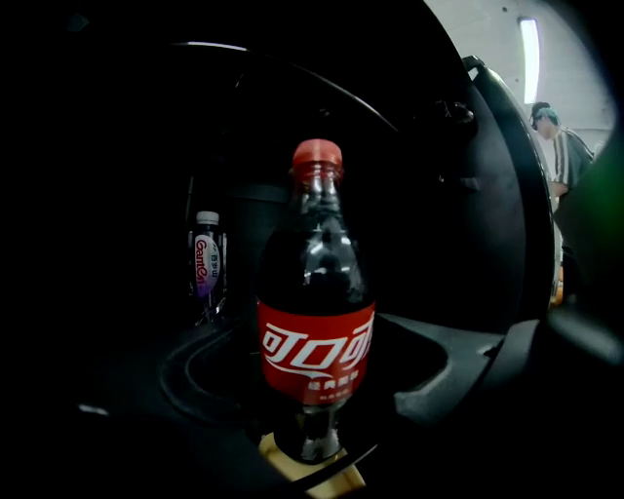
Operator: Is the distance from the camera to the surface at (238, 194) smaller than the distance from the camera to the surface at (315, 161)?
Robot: No
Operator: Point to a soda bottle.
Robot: (314, 342)
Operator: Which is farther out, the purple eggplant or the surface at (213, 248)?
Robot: I don't see any purple eggplant in this image.
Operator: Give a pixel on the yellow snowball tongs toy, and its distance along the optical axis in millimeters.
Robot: No yellow snowball tongs toy in view, so I can't say.
